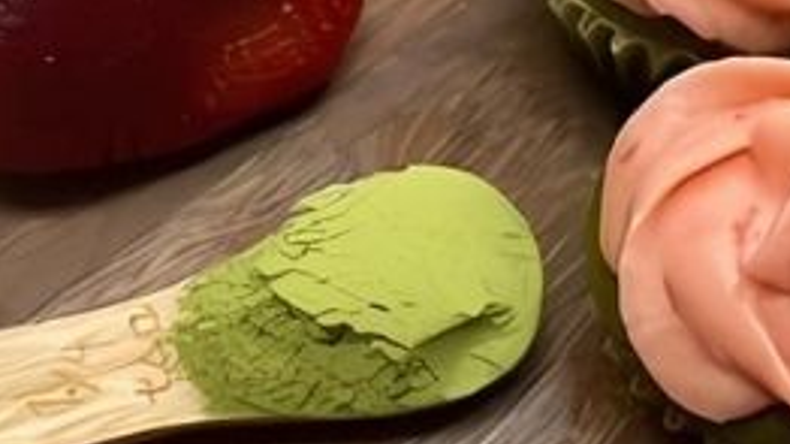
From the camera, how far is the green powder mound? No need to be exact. 335 mm.
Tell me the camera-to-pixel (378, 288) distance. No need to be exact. 336 mm.
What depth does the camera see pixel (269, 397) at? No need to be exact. 336 mm.
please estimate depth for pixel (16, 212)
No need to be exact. 356 mm.
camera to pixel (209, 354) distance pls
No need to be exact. 337 mm.
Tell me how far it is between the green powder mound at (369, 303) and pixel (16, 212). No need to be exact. 46 mm.
